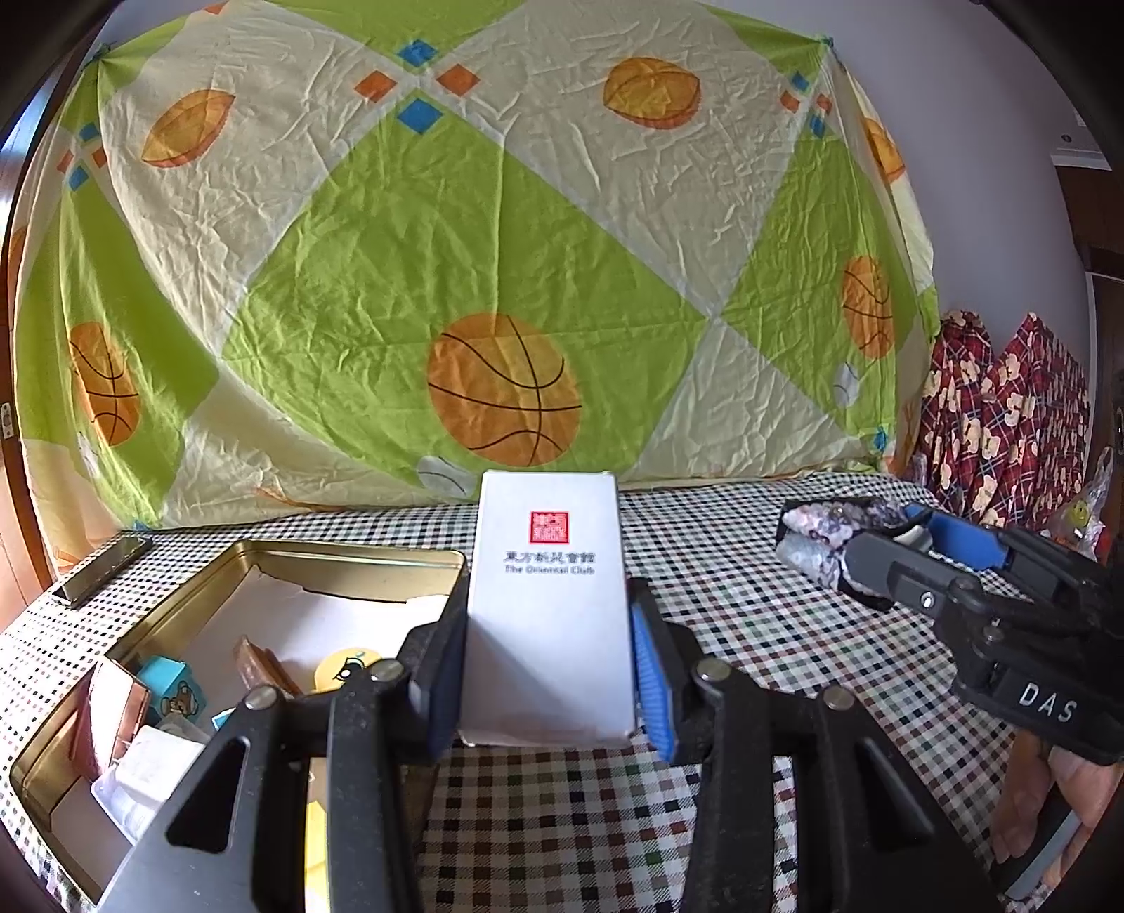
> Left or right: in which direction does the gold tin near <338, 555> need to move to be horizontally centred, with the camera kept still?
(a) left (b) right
b
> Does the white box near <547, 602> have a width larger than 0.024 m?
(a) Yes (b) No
a
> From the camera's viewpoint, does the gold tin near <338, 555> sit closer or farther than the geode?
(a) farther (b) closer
a
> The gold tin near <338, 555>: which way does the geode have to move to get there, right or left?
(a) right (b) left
b
